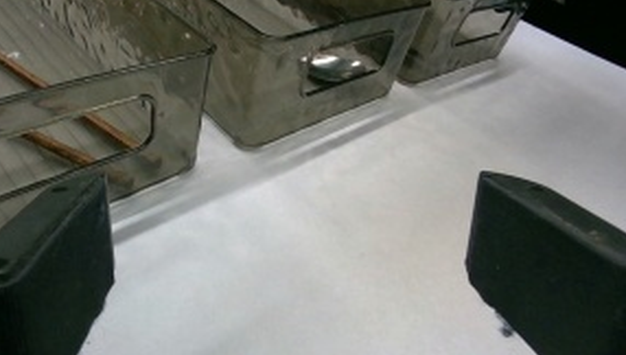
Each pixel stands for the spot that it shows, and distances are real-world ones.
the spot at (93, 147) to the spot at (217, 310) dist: 11.9cm
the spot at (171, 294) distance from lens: 20.1cm
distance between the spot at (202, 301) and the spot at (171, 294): 1.4cm
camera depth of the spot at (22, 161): 22.9cm
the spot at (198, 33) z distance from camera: 22.0cm
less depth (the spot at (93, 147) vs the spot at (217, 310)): the spot at (217, 310)
